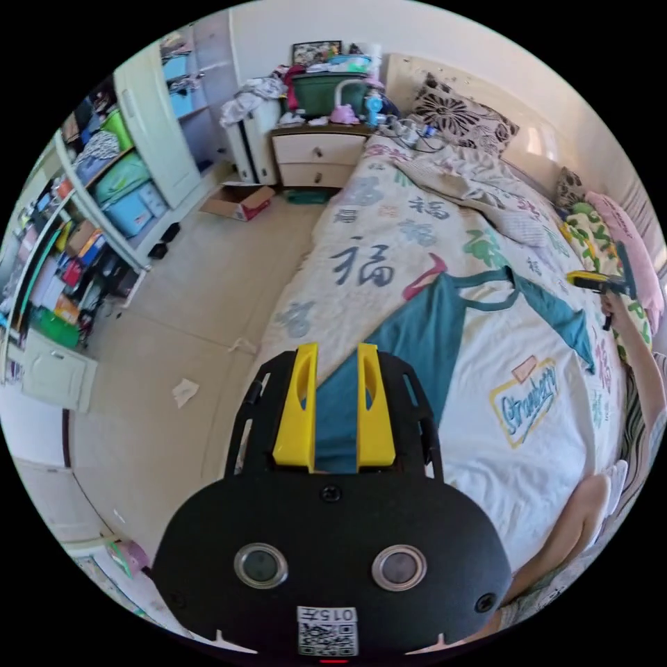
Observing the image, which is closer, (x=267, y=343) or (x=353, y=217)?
(x=267, y=343)

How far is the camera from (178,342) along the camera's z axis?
35.36 inches

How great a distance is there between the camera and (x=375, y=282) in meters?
0.365

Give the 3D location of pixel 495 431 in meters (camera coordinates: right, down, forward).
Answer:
(0.280, 0.161, 0.250)

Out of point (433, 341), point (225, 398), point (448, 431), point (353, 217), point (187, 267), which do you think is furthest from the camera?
point (187, 267)

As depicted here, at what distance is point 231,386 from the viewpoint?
819 millimetres

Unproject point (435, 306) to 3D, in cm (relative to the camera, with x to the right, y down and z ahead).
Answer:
(18.9, -6.3, 33.8)

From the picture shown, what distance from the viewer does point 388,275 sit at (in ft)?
1.214

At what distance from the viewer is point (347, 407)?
0.277 m

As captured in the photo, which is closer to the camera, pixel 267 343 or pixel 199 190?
pixel 267 343

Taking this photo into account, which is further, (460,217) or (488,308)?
(460,217)

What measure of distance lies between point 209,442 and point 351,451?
0.843 meters

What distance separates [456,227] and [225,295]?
44.24 inches

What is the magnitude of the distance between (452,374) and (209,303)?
118.5 cm

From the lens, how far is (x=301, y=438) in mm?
67

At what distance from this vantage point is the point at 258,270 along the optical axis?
105.2cm

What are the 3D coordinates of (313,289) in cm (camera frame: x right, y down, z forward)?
(-4.4, -9.7, 37.0)

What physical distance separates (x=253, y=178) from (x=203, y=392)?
1609mm

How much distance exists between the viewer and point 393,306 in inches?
13.52

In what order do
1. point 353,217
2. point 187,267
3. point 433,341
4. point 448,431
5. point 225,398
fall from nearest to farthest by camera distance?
point 448,431
point 433,341
point 353,217
point 225,398
point 187,267

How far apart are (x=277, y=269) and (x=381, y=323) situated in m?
0.907

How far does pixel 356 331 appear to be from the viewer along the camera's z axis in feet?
1.078

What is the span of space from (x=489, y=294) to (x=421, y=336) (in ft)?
0.708
